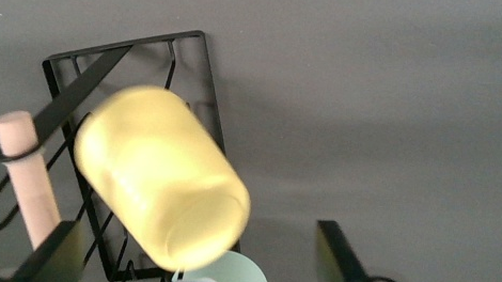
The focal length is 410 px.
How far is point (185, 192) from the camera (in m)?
0.194
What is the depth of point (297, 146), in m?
0.358
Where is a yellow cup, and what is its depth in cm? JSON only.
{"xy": [146, 154], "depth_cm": 20.8}
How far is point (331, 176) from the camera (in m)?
0.367
